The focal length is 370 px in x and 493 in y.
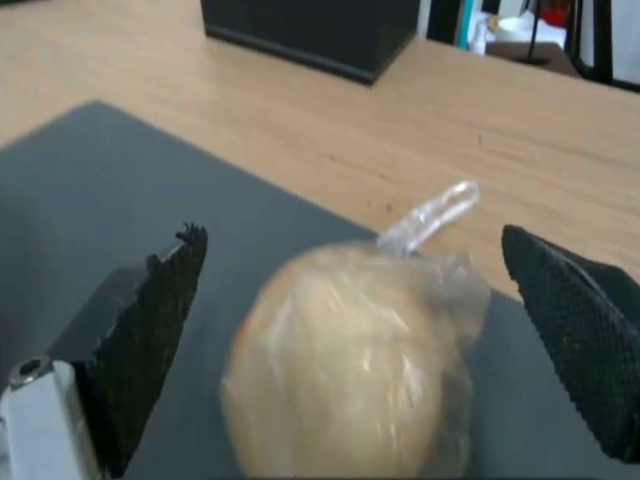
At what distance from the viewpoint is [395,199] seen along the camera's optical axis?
0.218 metres

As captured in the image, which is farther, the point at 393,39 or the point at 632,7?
the point at 632,7

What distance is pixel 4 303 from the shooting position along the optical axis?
17.8 cm

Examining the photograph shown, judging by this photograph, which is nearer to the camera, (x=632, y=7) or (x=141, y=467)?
(x=141, y=467)

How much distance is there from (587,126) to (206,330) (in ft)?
0.929

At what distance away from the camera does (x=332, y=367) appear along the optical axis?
0.322ft

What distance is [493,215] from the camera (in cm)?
20.8

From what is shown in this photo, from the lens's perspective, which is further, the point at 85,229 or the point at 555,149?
the point at 555,149

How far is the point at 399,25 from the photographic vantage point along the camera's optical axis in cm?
33.9

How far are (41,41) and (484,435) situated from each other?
18.11 inches

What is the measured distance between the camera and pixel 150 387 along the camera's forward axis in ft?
0.299

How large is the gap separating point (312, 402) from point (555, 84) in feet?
1.042

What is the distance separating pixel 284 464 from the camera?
98mm

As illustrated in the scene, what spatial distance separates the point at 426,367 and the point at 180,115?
0.244 metres

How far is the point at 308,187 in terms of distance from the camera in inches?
8.93

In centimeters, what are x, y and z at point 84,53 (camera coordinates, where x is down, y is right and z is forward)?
(-13.4, -22.4, 35.6)

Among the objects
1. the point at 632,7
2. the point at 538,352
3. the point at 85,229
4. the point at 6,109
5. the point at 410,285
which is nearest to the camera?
the point at 410,285

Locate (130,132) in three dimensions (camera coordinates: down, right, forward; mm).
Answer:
(-58, -135, 267)

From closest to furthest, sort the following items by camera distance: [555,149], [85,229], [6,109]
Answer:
[85,229], [555,149], [6,109]

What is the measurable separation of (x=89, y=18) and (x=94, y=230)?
0.302 meters

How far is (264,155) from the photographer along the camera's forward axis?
0.248 m

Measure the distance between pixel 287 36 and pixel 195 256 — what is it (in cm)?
27.5

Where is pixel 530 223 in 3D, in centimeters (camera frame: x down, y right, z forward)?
(-0.7, 11.9, 20.3)
